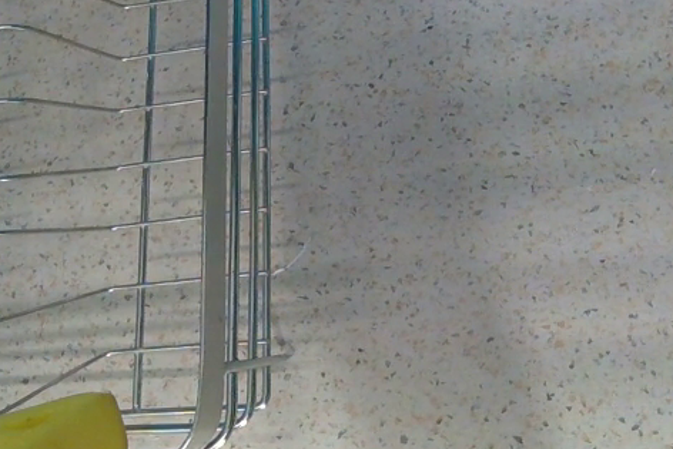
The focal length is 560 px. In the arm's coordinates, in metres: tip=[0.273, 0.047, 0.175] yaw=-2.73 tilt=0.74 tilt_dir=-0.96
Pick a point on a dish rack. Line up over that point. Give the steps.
Dish rack: at (101, 109)
Where the gripper would land: (465, 384)
Offset right in the picture: about -0.201 m
Offset up in the picture: about 0.151 m
Picture right, in the arm's axes = (cos(yaw), sin(yaw)) = (cos(-2.73), sin(-2.73)) = (-0.916, -0.400)
Picture up, in the arm's axes = (-sin(yaw), cos(yaw)) = (0.400, -0.916)
Move = offset right * picture right + offset up * picture up = -0.201 * (-0.916, -0.400) + 0.151 * (0.400, -0.916) = (0.245, -0.058) m
New position = tip + move = (0.273, 0.047) + (0.245, -0.058) = (0.518, -0.011) m
Distance to move = sqrt(0.245^2 + (-0.058)^2) = 0.252 m
Lined up to begin with (within 0.02 m)? 0.252 >= 0.02, so no
